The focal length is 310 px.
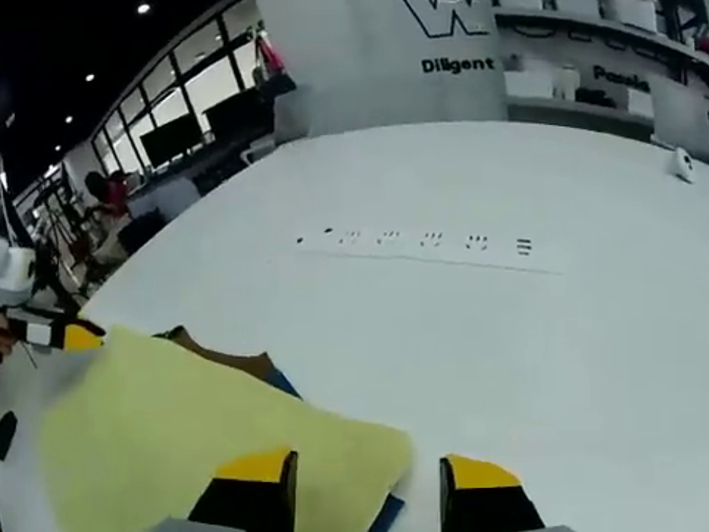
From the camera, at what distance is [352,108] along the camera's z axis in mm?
2210

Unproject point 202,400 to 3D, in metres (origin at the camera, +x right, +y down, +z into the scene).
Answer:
(-0.107, 0.089, 0.181)

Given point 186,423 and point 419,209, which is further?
point 419,209

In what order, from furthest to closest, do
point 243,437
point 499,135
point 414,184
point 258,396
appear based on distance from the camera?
point 499,135 > point 414,184 > point 258,396 > point 243,437

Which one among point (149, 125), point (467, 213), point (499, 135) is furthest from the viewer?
point (149, 125)

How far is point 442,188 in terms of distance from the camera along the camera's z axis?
36.9cm

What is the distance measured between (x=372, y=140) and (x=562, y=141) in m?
0.421

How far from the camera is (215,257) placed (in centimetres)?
38.1

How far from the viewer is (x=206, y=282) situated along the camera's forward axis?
332mm

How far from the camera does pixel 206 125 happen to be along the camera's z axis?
3481mm

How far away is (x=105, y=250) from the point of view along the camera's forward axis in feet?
8.012

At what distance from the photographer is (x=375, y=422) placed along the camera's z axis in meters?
0.148

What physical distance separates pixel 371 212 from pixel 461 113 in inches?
85.37

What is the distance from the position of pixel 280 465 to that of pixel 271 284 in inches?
8.52

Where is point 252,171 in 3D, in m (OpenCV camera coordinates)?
(-0.274, -0.264, 0.783)

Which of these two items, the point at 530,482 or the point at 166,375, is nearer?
the point at 530,482

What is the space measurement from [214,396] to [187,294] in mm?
182

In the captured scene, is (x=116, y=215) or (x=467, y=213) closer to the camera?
(x=467, y=213)

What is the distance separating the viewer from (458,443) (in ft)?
0.416

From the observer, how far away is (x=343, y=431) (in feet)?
0.462

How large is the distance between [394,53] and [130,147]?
4.879m

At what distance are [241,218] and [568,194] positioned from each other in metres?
0.464

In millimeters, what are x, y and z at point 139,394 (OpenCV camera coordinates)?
(-185, 100, 199)
